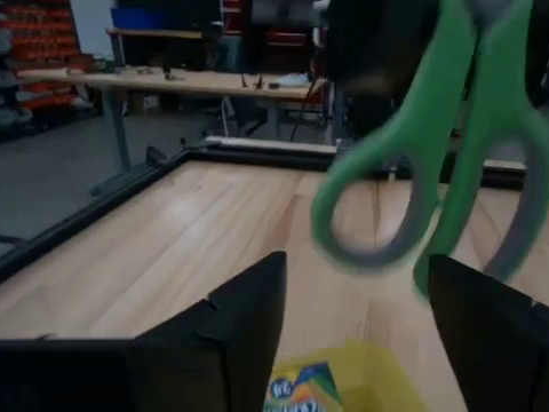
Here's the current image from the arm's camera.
Q1. Fingertips to the scissors at [480, 30], what's the distance, in inches?
A1. 3.0 in.

Q2. distance gripper fingertips→the yellow-green crayon box at [302, 389], in inches?
A2. 6.7 in.

